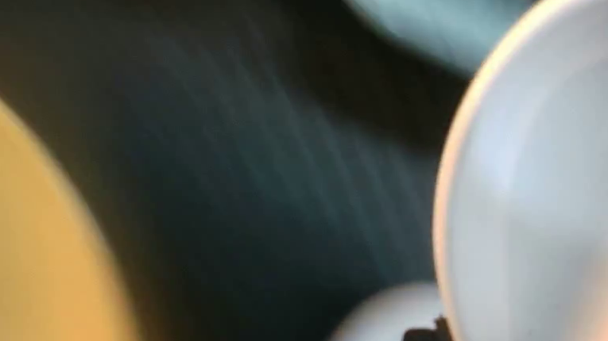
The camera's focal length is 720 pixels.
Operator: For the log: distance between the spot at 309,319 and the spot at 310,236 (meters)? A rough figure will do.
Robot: ~0.03 m
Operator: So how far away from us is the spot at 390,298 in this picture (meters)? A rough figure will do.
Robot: ~0.26 m
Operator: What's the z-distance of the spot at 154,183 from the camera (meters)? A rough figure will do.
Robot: ~0.27 m
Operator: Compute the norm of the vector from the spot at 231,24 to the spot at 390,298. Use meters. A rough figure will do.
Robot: ~0.12 m
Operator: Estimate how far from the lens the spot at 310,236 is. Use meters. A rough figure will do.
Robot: ~0.27 m
